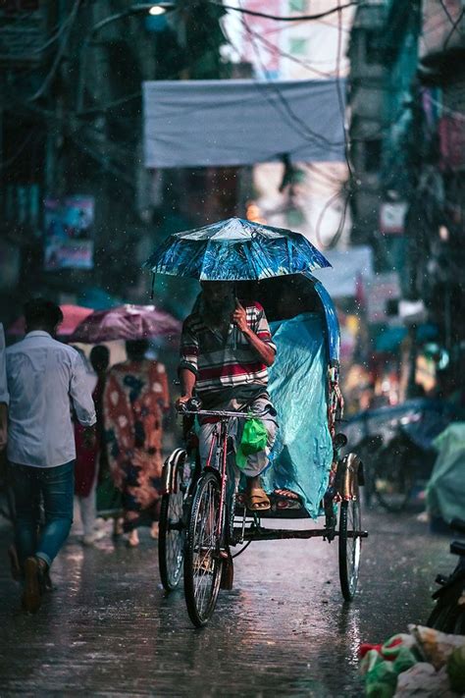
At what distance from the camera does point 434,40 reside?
3756cm

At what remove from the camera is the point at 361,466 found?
1335 centimetres

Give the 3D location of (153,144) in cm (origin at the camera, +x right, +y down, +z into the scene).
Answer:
(-90, -232, 2235)

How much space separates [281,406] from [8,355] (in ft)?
5.96

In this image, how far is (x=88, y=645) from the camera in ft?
33.5

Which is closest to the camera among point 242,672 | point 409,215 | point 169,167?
point 242,672

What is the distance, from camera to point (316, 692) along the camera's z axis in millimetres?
8632

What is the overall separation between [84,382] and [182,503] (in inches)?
55.8

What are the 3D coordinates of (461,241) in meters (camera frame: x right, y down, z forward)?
(4.44, -2.09, 38.22)

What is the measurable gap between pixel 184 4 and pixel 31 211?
949 cm

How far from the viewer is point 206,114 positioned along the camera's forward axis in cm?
2203

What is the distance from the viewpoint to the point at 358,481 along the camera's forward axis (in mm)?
13308

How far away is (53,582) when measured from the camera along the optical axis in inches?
560

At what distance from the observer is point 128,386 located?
1838cm

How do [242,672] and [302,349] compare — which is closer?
[242,672]

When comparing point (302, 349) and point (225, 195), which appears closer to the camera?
point (302, 349)

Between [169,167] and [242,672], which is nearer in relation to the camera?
[242,672]

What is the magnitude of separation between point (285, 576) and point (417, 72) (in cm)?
1843

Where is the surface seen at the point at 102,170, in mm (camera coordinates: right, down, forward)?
(-2529, -3474, 38324)

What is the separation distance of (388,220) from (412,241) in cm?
501

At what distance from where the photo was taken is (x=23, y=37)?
2531 centimetres

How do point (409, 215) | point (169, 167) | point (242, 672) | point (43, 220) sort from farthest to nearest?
1. point (409, 215)
2. point (43, 220)
3. point (169, 167)
4. point (242, 672)

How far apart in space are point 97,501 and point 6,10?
23.3 feet
